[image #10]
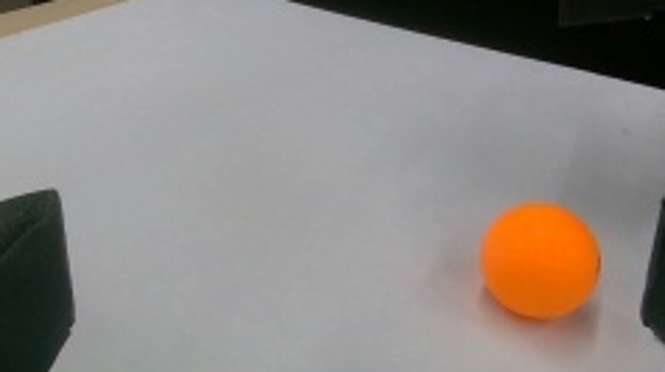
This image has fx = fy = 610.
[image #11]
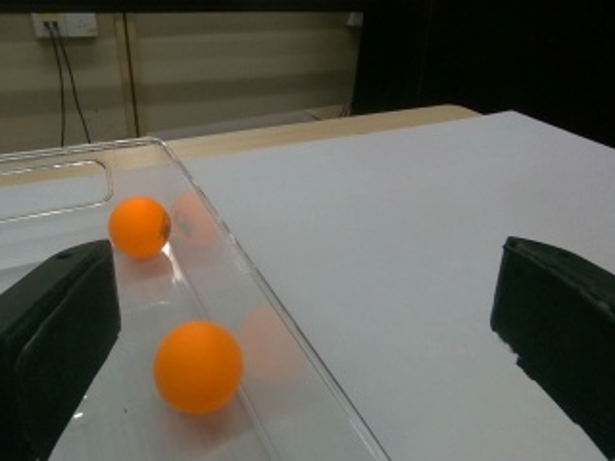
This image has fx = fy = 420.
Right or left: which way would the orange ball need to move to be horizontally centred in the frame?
right
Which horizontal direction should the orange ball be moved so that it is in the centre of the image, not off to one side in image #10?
left
